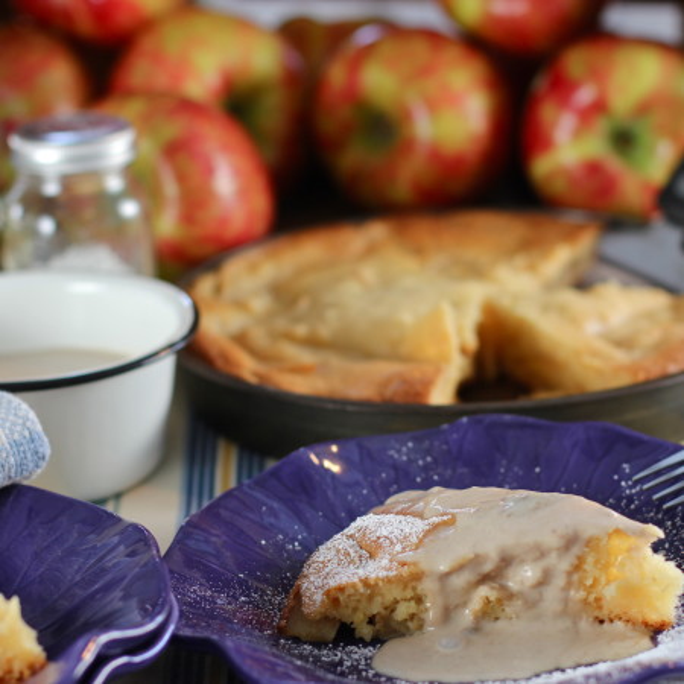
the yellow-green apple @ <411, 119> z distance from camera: 77.9 cm
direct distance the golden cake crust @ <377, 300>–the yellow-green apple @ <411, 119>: 13.9 cm
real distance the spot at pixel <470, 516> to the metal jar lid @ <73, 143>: 23.5 cm
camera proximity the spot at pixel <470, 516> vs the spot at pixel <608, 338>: the spot at pixel <470, 516>
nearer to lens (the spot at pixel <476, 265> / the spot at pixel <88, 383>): the spot at pixel <88, 383>
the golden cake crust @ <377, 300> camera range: 66.9 cm
